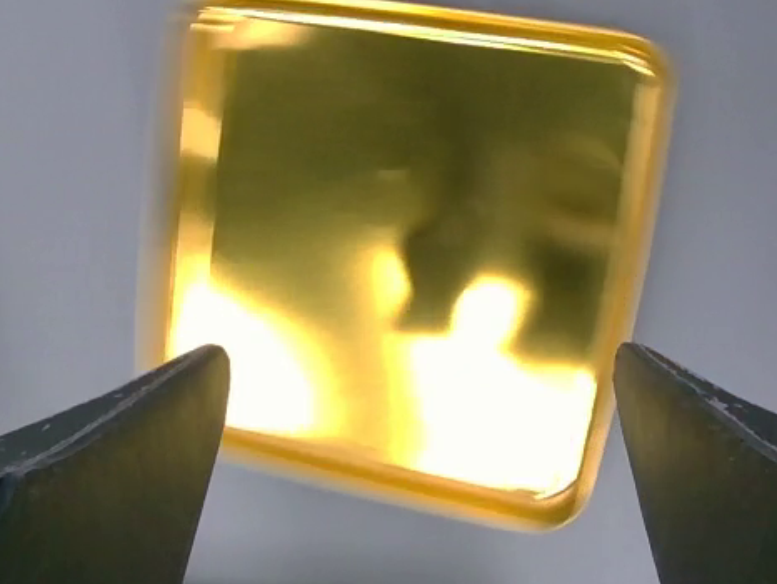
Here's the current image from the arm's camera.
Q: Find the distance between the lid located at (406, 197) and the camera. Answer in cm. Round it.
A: 24 cm.
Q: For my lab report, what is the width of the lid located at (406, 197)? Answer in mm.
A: 185 mm.
